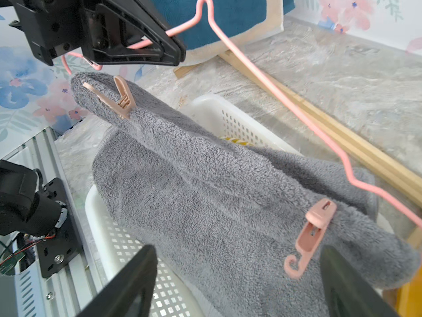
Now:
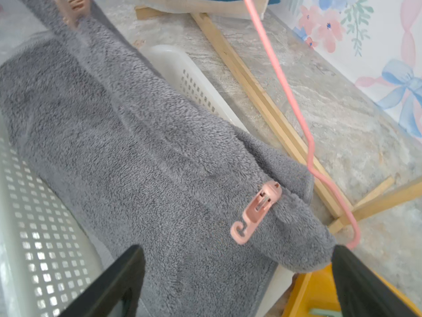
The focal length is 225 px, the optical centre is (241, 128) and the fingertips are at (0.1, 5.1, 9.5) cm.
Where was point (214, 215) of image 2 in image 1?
[281, 243]
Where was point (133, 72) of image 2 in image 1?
[175, 140]
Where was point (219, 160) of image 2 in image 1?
[265, 193]
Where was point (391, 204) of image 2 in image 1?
out of view
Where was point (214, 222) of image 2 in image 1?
[283, 250]
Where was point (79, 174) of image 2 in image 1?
[161, 231]
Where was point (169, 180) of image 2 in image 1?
[231, 219]
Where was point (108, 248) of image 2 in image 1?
[199, 290]
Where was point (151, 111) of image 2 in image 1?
[196, 167]
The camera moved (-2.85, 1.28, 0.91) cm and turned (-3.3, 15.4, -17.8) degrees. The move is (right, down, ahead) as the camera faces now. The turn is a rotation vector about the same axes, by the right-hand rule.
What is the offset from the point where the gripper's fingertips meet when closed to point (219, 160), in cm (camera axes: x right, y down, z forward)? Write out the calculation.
Same point in image 1: (265, 193)
Lens distortion: small
Corrected for the turn = (265, 193) rotated by (3.3, -15.4, 17.8) degrees = (186, 175)
Parallax in x = 186 − 219 = -33 px
Pixels from centre = 186 − 241 = -55 px
Depth = (focal length × move right − pixels from centre × move ahead) ÷ parallax = (225 × (-2.85) − (-55) × 0.91) ÷ (-33) = (-641.25 − (-50.05)) ÷ (-33) = -591.2 ÷ (-33) = 17.9 cm
Right of the camera ≈ -1.7 cm
Down from the camera ≈ 2.4 cm
From the fingertips = (right, down, depth) − fingertips = (-1.7, 2.4, 17.9) − (0.1, 5.1, 9.5) = (-1.8, -2.7, 8.4) cm
Would closing now pinch that exact spot? no
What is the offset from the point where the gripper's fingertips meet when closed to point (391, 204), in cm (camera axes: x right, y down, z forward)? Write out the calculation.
Same point in image 1: out of view, so can't triangulate
Estimated depth ≈ 26.9 cm
Right of the camera ≈ 18.0 cm
Down from the camera ≈ 8.5 cm
From the fingertips = (right, down, depth) − fingertips = (18.0, 8.5, 26.9) − (0.1, 5.1, 9.5) = (17.9, 3.4, 17.4) cm
Would closing now pinch that exact spot? no
